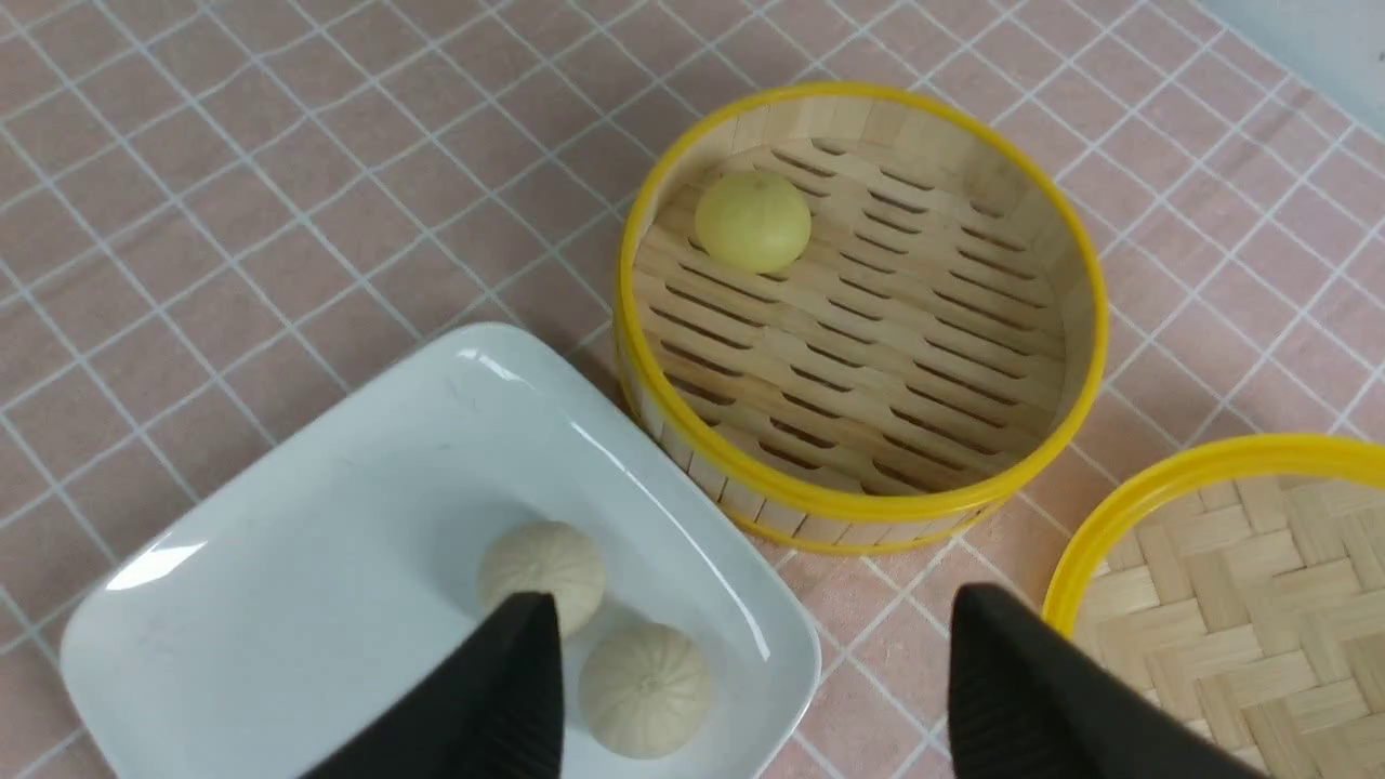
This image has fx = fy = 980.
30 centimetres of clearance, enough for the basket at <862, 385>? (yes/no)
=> Yes.
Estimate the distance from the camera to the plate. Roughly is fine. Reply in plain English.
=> Its depth is about 42 centimetres.
